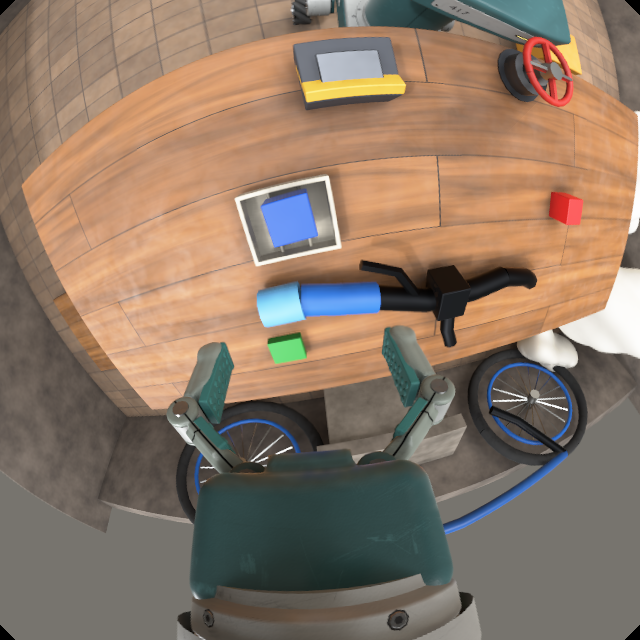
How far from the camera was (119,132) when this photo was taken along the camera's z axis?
0.764ft

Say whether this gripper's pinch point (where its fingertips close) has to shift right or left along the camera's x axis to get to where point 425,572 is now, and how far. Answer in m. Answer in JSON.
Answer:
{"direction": "right", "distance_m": 0.026}

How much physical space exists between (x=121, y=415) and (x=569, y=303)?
292.7cm

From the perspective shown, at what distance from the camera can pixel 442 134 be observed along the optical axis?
279 millimetres

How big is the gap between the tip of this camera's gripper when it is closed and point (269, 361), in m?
0.394

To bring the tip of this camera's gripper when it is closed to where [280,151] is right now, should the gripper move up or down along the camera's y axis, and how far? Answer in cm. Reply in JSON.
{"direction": "up", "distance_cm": 22.7}

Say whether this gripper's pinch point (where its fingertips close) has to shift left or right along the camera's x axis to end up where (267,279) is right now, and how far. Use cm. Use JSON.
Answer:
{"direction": "left", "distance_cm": 7.4}

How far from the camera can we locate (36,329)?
3.604 ft

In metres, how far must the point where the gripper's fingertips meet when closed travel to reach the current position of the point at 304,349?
0.348

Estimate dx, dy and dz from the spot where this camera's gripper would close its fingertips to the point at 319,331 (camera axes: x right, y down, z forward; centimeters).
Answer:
(0.5, 0.8, 34.4)

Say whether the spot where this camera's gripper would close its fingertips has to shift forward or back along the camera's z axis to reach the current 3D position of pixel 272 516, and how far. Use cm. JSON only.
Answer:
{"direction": "back", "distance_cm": 7.5}

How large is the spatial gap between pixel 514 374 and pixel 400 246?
1.802 meters

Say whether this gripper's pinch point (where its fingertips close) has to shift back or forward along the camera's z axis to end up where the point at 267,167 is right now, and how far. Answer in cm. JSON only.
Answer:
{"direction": "forward", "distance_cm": 18.2}

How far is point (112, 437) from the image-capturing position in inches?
64.14

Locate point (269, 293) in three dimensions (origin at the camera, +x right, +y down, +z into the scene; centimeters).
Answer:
(-7.1, -3.7, 37.0)

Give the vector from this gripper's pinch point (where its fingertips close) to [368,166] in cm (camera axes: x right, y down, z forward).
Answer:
(7.1, -21.5, 18.9)

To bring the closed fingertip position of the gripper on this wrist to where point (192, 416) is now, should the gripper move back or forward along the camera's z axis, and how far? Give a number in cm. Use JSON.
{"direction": "back", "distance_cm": 3.9}

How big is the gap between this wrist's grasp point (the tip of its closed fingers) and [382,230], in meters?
0.299

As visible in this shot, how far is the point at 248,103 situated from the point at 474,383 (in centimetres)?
173.1

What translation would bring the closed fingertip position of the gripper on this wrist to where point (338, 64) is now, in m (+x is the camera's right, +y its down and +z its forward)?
(0.026, -0.282, 0.069)
